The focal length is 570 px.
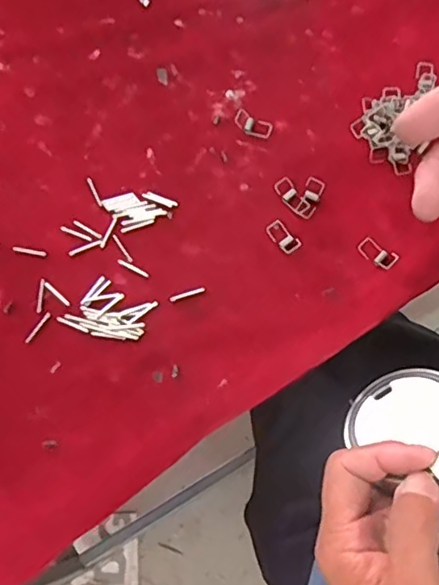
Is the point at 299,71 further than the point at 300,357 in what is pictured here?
Yes

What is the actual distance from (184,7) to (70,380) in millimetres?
261

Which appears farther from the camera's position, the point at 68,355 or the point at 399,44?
the point at 399,44

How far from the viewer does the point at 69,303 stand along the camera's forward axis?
0.346 metres

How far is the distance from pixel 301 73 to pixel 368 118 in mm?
56

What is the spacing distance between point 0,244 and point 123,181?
8.2 centimetres

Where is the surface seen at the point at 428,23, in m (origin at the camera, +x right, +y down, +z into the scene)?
(0.140, -0.178, 0.380)

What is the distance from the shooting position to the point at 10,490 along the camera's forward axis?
31.2 cm

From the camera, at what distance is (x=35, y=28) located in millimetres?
419

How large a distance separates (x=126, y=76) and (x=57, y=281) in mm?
145

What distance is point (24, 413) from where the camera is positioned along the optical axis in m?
0.329

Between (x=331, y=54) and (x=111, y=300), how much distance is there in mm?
214

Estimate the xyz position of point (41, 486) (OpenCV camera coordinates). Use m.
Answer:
(-0.092, 0.103, 0.310)

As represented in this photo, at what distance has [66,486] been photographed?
308 millimetres

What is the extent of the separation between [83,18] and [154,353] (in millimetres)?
242

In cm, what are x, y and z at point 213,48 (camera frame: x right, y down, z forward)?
(-0.2, -15.9, 39.2)

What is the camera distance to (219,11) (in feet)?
1.325

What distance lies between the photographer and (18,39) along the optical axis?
418 mm

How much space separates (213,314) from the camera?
33.0 centimetres

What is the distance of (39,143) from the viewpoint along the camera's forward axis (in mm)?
385

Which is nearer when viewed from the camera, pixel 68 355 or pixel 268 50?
pixel 68 355
